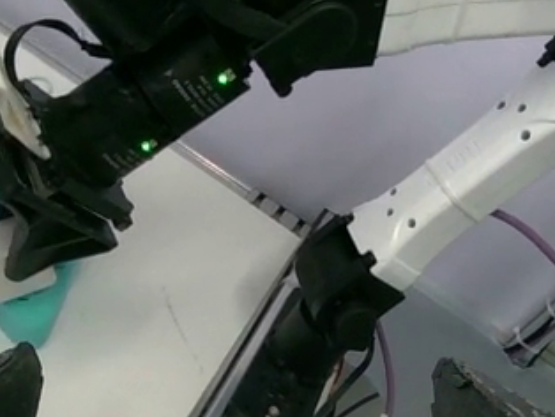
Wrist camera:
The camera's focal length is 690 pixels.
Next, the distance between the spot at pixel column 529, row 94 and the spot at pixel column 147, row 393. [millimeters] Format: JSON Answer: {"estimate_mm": 360}
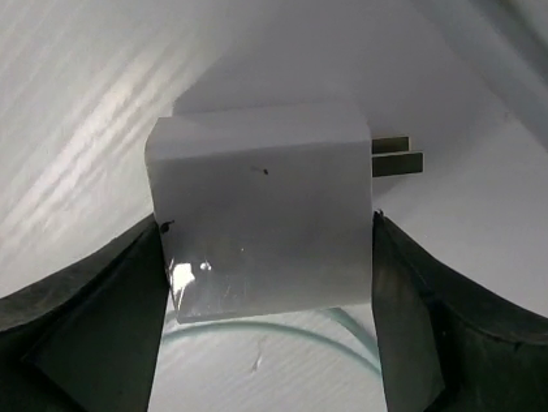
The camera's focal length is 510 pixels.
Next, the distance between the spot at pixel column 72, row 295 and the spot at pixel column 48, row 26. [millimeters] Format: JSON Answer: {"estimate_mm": 86}
